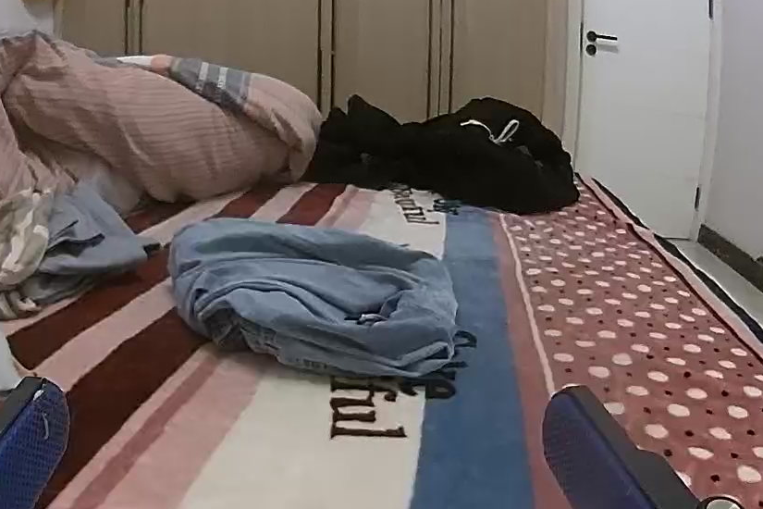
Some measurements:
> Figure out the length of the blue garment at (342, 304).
Roughly 0.285 m
